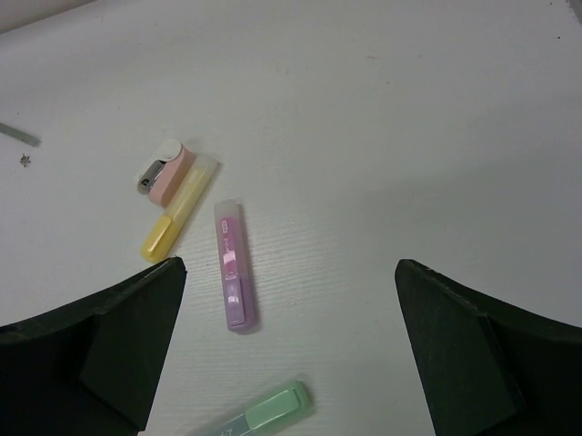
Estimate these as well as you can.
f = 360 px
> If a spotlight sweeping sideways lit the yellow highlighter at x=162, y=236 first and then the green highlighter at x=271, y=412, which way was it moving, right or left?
Right.
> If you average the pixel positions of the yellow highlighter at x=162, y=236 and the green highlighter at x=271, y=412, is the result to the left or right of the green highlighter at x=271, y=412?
Left.
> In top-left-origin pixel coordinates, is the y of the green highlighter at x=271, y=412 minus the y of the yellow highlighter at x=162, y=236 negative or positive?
Positive.
